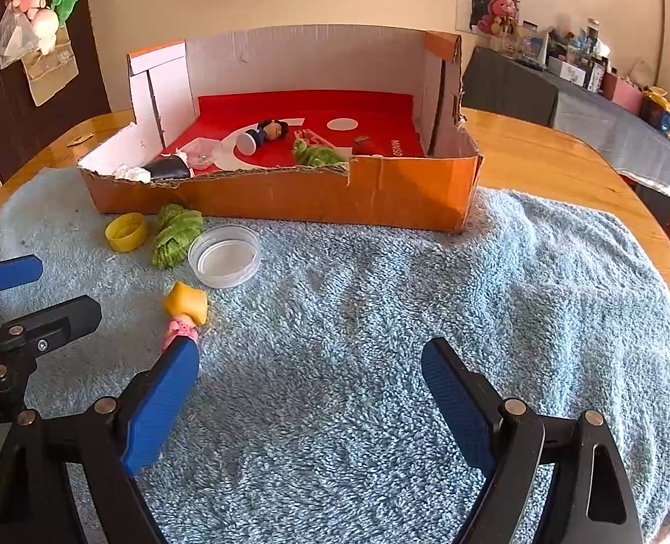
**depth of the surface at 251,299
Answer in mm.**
152

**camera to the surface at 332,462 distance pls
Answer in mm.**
101

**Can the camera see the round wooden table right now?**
Yes

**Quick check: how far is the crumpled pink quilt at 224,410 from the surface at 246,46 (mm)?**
No crumpled pink quilt in view

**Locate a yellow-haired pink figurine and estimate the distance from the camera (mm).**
185,313, 130 millimeters

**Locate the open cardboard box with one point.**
413,196

